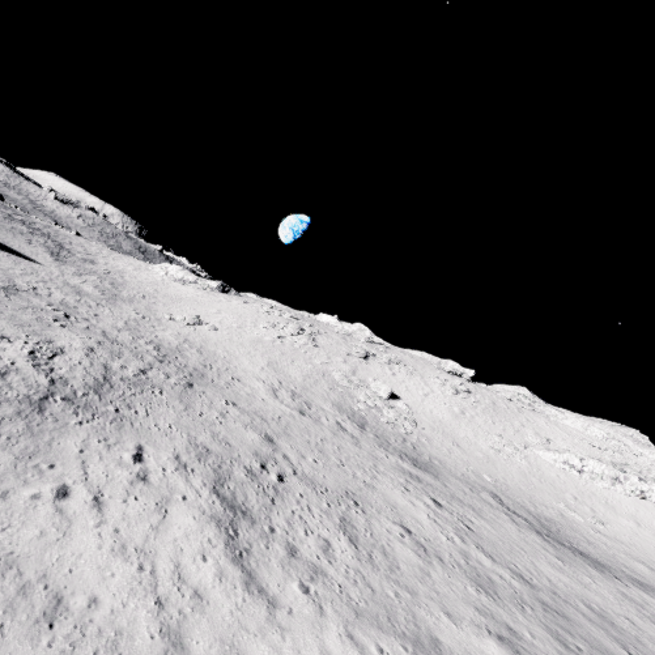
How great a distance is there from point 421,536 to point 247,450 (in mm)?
8904

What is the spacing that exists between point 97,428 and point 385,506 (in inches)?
520

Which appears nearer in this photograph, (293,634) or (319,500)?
(293,634)

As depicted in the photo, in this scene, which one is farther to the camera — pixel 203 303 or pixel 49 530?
pixel 203 303

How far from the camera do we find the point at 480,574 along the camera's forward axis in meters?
16.8

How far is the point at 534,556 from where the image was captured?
21236 mm

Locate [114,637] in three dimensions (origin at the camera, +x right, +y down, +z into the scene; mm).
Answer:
(-4506, 6593, 8662)

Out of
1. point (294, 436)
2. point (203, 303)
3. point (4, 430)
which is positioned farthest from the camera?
point (203, 303)

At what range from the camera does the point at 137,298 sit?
151 ft

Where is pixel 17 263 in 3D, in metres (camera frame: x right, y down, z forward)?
(-27.45, -5.51, 38.01)

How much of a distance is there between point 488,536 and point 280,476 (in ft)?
38.5

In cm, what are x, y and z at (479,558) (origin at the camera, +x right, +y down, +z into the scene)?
(682, 1045, 1818)

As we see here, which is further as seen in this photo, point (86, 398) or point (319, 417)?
point (319, 417)

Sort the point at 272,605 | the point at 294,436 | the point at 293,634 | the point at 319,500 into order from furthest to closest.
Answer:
the point at 294,436 > the point at 319,500 > the point at 272,605 > the point at 293,634

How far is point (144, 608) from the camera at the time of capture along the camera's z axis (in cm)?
963

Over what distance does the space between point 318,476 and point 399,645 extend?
371 inches

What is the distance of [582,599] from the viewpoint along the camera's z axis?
1817cm

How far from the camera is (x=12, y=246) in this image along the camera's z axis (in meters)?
42.3

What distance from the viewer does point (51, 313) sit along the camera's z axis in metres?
27.8

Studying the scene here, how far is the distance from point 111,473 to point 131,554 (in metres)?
3.79

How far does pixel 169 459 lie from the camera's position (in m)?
16.4

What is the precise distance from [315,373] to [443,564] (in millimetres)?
27044

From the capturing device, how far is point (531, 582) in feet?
58.7
